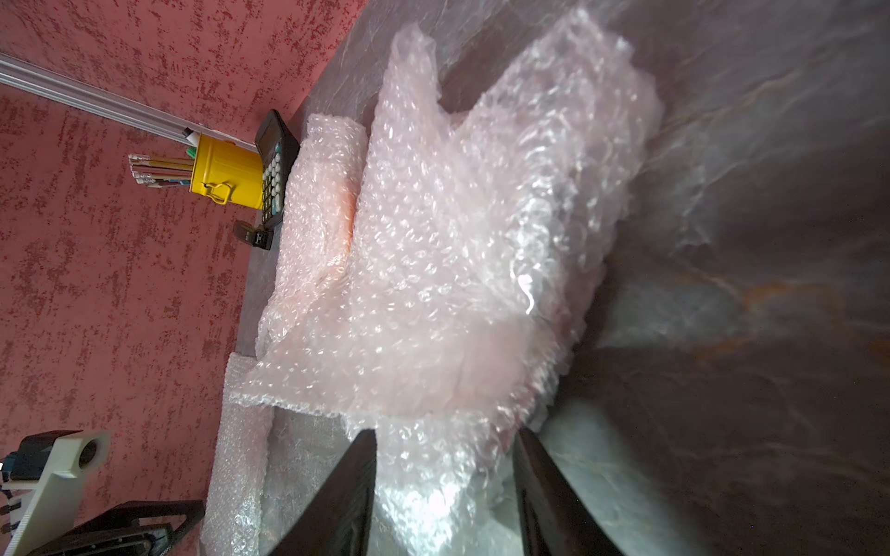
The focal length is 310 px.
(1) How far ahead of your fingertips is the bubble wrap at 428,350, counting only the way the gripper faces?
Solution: about 3.0 centimetres
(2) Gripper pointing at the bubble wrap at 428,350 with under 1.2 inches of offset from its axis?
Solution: yep
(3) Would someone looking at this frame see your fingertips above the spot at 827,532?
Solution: yep
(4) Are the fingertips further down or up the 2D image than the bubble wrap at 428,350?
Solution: down
